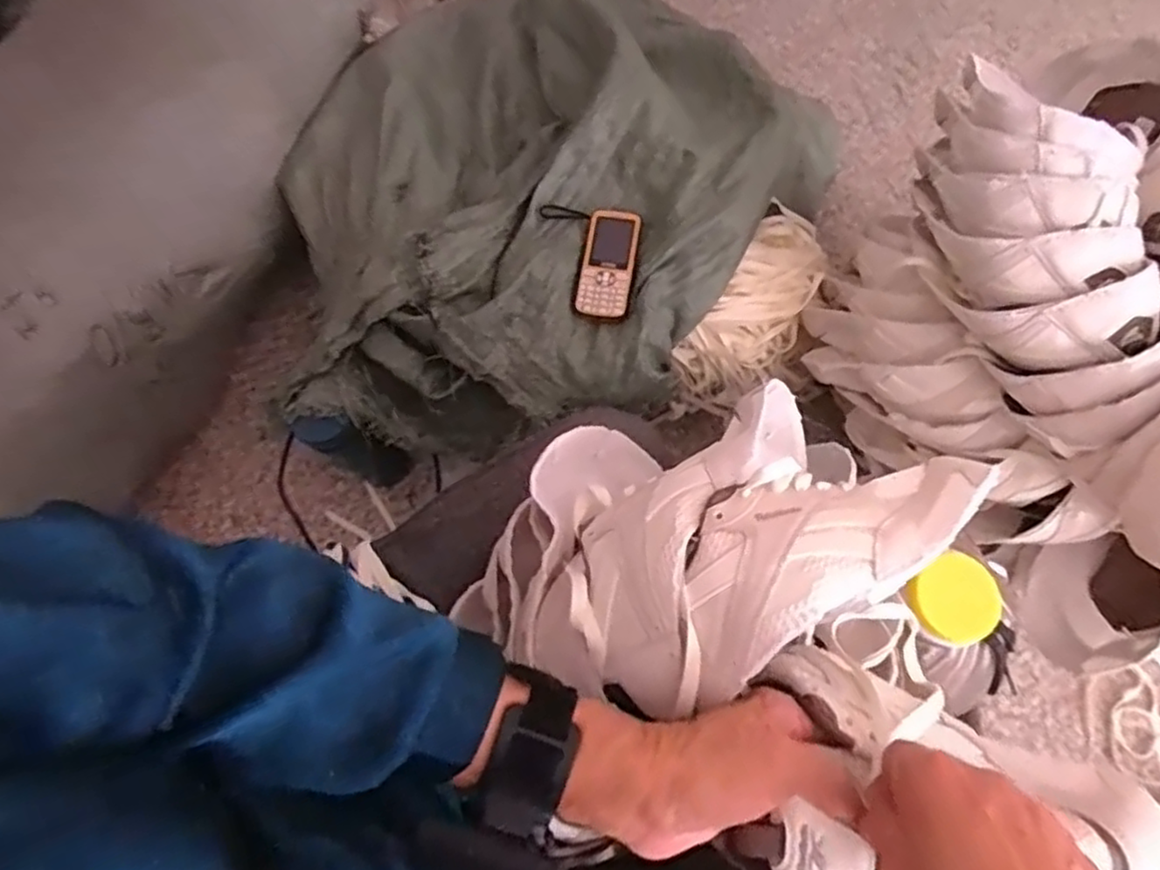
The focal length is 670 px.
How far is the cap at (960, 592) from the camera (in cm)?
45.8
